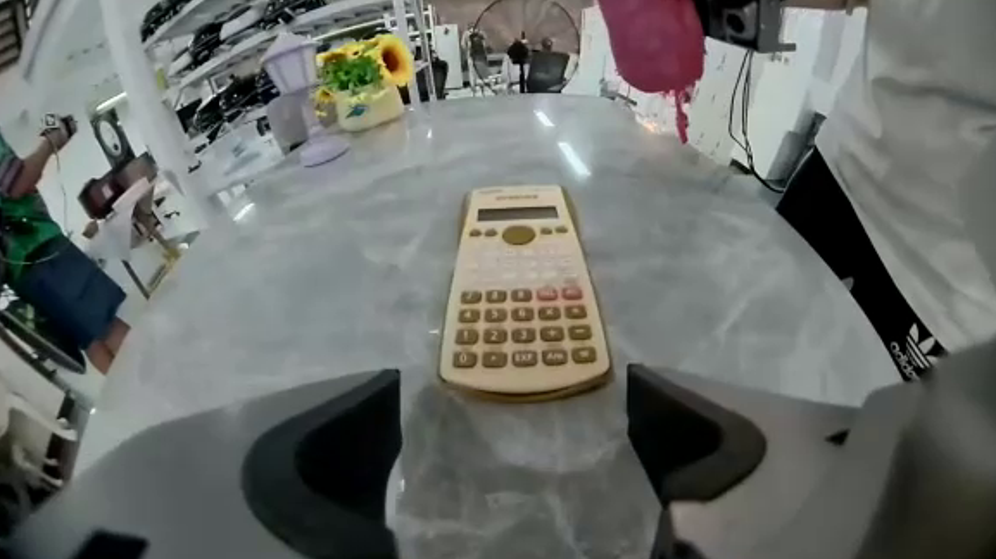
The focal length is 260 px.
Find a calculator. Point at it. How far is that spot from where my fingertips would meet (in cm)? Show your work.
Where the fingertips would meet: pixel (530, 363), depth: about 11.0 cm
Calculator: pixel (523, 335), depth: about 10.8 cm
Forward = object depth - fingertip depth = 10.8 - 11.0 = -0.2 cm
Right of the fingertips: about -0.3 cm
Down from the fingertips: about -1.4 cm
Total distance = sqrt(forward^2 + right^2 + down^2) = sqrt((-0.2)^2 + (-0.3)^2 + (-1.4)^2) = 1.4 cm
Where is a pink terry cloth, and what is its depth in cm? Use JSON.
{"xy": [656, 38], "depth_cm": 13.3}
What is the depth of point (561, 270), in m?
0.14
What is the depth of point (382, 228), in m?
0.20
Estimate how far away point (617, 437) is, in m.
0.09
